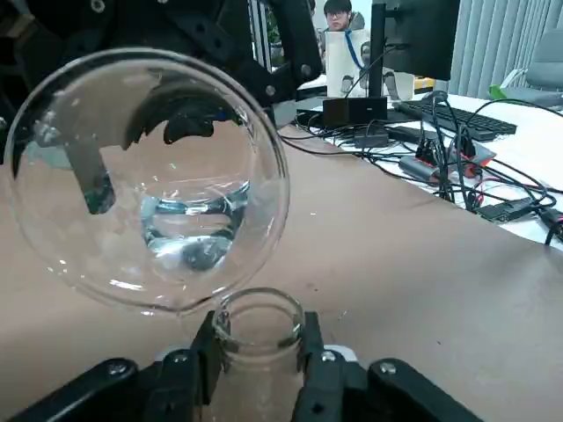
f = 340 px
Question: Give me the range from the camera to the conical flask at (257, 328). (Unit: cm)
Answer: 15.7

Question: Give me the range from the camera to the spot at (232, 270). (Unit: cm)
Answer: 19.3

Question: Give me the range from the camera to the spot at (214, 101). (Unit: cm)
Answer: 22.0

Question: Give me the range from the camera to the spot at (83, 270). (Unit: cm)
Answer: 22.1

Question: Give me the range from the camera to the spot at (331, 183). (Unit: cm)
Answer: 68.1

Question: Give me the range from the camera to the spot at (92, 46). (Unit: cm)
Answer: 20.3

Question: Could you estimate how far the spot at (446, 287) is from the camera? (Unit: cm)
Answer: 39.0

